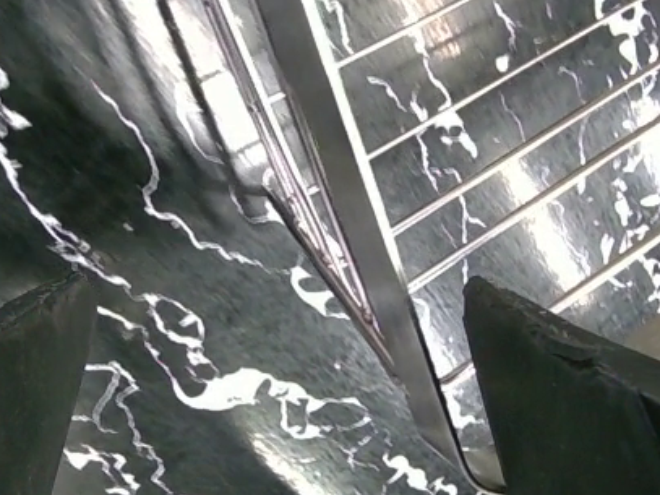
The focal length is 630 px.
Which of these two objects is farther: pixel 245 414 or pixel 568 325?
pixel 245 414

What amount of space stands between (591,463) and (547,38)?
0.640 ft

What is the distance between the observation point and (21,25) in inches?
6.18

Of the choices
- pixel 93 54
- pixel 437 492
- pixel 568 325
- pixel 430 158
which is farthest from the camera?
pixel 437 492

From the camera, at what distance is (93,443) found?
20.9cm

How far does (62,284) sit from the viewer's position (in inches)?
5.18

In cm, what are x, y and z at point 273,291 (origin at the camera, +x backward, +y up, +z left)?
(-22.4, -1.5, 2.0)

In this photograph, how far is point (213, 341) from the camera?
0.219 meters

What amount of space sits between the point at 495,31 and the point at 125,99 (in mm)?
138

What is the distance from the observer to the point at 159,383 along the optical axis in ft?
0.701

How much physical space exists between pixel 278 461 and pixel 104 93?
15.6 centimetres

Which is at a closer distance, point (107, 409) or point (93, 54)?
point (93, 54)

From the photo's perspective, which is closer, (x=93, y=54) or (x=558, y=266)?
(x=93, y=54)

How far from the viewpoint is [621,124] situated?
0.939ft

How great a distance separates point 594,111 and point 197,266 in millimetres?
183

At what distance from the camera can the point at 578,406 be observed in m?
0.099

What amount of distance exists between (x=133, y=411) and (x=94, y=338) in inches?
1.26

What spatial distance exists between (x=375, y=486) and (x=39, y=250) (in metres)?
0.181

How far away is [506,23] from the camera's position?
236 mm

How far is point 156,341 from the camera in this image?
20.8cm

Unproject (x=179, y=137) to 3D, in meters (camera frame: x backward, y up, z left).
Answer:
(-0.189, 0.034, 0.046)

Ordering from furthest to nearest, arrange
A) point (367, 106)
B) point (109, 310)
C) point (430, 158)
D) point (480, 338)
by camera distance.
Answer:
point (430, 158) > point (367, 106) > point (109, 310) > point (480, 338)

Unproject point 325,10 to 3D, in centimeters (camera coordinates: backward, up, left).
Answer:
(-19.8, 7.6, 0.2)
